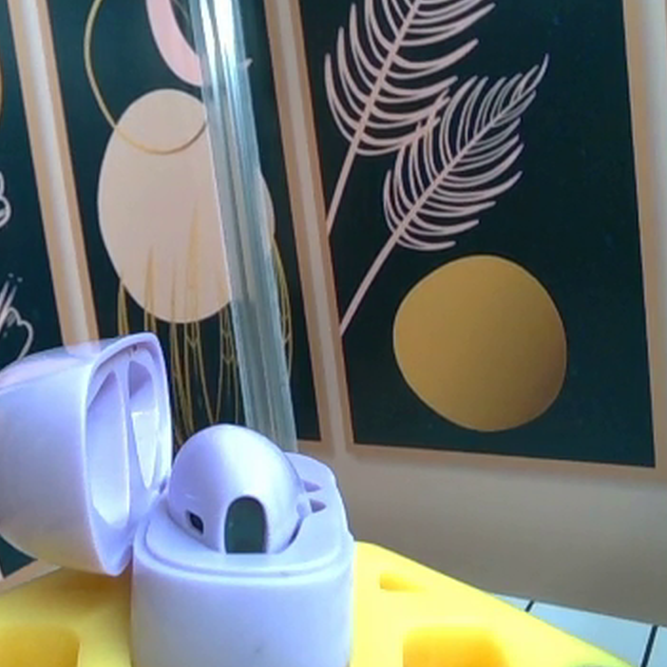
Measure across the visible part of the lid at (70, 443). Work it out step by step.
Real size: about 2.2 cm
Edges: (63, 349), (80, 568)
Size in pixels = sqrt((80 - 63)^2 + (568 - 349)^2) = 220 px
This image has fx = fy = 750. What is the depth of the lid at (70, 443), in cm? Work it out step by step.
Distance = focal length * real size / size in pixels = 750 * 2.2 / 220 = 7.5 cm
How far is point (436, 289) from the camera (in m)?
0.77
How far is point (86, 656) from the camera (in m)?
0.07
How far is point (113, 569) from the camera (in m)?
0.07
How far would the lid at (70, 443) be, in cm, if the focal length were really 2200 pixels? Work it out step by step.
Distance = focal length * real size / size in pixels = 2200 * 2.2 / 220 = 22.0 cm
